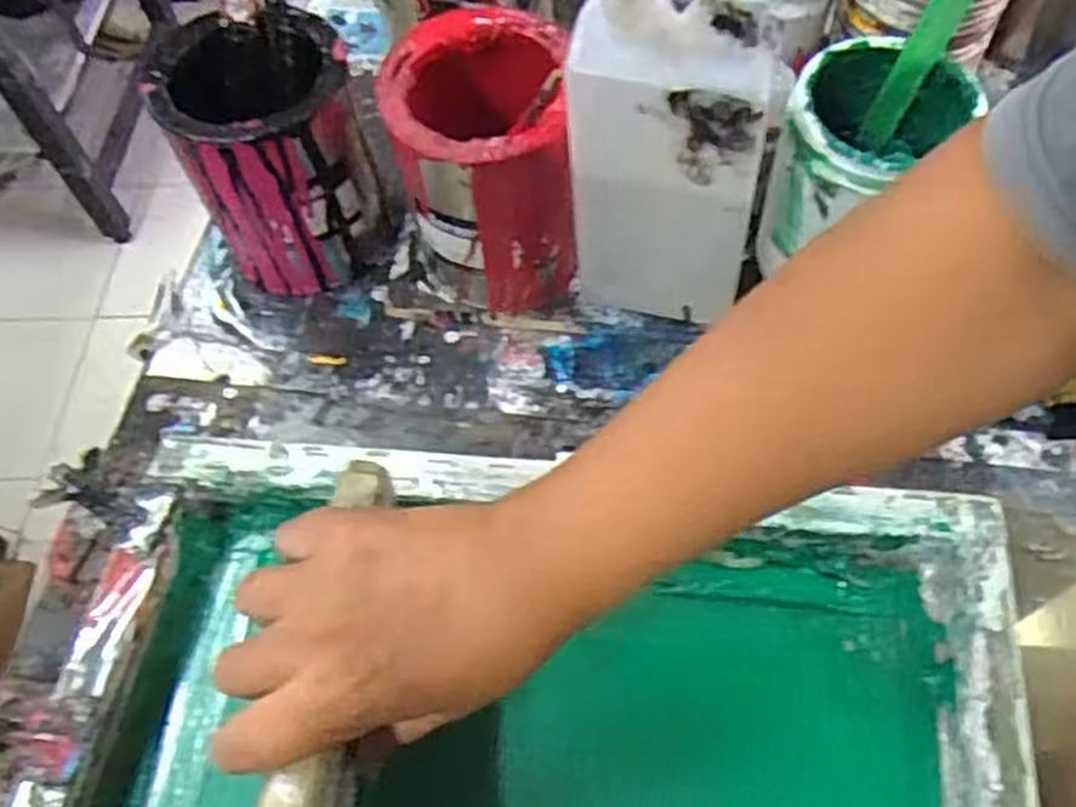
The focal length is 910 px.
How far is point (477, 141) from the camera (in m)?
0.493
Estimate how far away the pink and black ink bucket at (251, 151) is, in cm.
55.8
